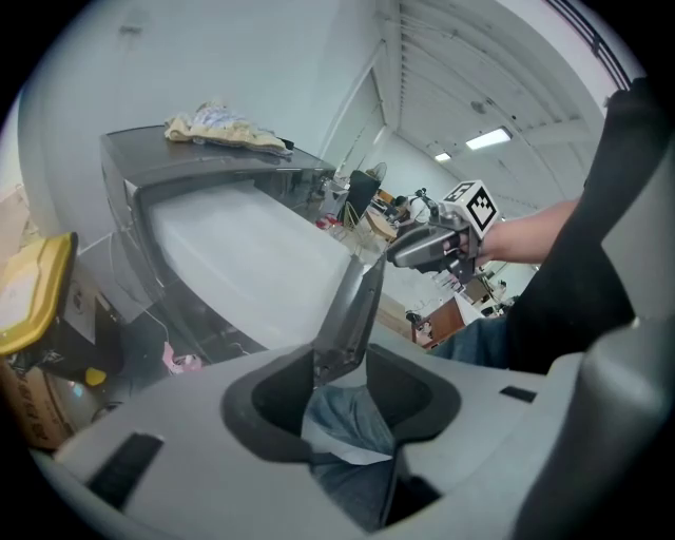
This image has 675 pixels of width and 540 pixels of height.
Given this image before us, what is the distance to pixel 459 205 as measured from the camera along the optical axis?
19.4cm

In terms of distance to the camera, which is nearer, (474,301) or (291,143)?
(291,143)

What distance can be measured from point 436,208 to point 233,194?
0.335 m

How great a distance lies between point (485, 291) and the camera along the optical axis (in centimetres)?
322.1

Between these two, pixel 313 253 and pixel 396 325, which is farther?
pixel 396 325

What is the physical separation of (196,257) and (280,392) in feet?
0.454

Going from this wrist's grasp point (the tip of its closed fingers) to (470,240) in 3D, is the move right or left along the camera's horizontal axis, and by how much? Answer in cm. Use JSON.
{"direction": "right", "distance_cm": 19.0}

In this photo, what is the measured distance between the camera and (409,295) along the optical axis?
2554 mm

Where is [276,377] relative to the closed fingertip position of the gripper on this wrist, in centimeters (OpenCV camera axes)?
(-3.6, -0.4, -4.8)

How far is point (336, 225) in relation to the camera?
1.546 meters

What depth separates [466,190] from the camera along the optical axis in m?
0.197

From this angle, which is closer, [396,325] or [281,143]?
[281,143]

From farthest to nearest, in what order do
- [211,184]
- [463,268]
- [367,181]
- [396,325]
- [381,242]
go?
[381,242] > [367,181] > [396,325] > [463,268] > [211,184]

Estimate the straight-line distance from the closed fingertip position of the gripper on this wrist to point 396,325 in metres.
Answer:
1.989

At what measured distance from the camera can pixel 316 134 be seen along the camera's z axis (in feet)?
4.620

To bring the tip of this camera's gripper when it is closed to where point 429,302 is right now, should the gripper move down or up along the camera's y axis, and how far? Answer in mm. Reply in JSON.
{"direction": "down", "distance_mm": 578}

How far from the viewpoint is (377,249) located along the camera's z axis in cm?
294.6

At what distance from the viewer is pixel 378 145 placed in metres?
4.062

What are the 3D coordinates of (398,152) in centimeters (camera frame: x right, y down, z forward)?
(186.0, -358.8, 407.0)

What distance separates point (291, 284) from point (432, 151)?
5879 mm

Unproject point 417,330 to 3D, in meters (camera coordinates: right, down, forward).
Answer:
(0.984, 0.765, 1.775)

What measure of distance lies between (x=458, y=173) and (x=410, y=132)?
6.315ft

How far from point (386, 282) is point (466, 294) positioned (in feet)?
10.339

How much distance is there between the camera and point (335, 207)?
178.9cm

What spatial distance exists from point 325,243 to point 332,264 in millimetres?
43

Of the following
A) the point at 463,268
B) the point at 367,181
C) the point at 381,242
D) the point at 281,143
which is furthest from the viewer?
the point at 381,242

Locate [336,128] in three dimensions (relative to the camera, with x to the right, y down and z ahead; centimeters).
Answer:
(-0.7, -173.8, 158.0)
